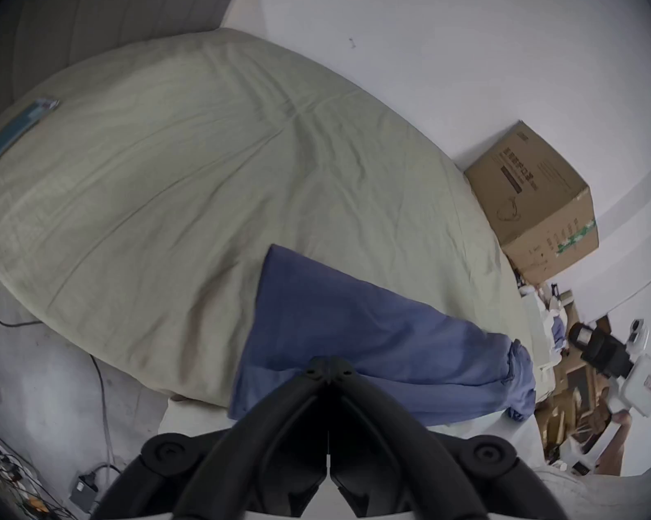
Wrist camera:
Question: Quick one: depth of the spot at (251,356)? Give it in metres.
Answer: 0.161

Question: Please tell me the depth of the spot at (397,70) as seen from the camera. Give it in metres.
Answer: 0.803

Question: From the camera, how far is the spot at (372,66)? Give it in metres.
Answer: 0.803

